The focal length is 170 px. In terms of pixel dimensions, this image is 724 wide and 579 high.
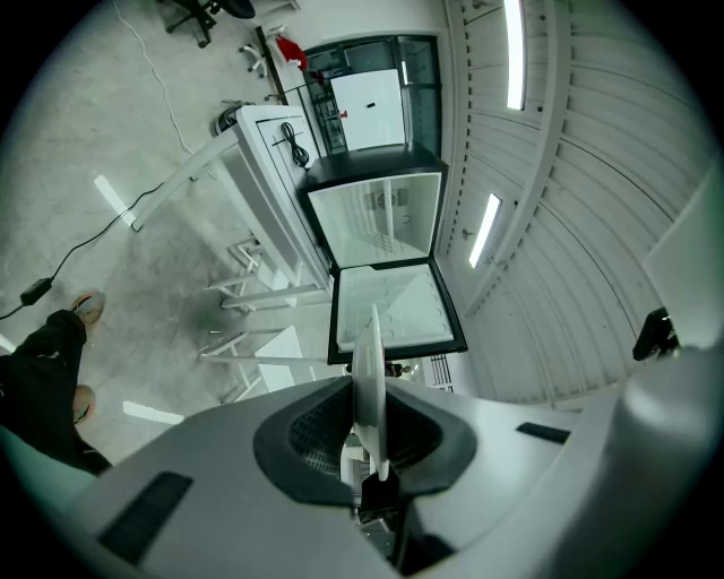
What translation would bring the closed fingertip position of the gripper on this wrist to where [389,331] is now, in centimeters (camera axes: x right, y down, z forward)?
(9.0, 9.2, 46.5)

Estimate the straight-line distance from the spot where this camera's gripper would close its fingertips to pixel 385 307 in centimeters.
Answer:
53.5

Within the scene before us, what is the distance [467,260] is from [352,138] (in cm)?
331.1

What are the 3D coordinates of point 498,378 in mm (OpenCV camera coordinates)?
(2419, 1566, 2344)

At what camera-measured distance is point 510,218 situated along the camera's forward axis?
5.945 ft

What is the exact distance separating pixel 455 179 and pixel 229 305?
4167 millimetres

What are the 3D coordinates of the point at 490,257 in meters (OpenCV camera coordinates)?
(2.182, -0.552, 2.469)

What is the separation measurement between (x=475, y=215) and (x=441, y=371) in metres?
3.299

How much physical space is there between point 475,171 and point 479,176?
0.156 m

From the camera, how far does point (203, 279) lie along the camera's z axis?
2.710 feet

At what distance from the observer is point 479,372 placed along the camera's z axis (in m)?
2.962

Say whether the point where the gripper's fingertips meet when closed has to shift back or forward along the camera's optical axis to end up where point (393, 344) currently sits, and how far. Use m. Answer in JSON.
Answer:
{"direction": "forward", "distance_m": 0.434}

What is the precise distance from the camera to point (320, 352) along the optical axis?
2.342 m

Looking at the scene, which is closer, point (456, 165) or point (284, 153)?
point (284, 153)

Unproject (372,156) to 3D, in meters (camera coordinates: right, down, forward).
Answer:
(0.043, -0.496, 0.541)

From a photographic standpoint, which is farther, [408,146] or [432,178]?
[408,146]

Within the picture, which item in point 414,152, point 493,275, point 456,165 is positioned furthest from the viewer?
point 456,165

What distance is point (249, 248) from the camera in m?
1.167

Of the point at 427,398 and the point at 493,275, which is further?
the point at 493,275

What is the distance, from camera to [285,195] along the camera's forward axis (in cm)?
45.5

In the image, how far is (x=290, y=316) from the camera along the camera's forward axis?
5.726 ft

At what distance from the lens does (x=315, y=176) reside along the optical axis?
1.691 ft

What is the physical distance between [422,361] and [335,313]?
3.658 meters

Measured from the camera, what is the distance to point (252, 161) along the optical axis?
34.3 centimetres

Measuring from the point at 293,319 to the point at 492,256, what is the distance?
122.52 inches

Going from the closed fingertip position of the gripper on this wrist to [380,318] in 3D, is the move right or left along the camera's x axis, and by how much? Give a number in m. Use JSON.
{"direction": "right", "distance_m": 0.062}

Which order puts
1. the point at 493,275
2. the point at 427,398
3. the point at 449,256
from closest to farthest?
1. the point at 427,398
2. the point at 493,275
3. the point at 449,256
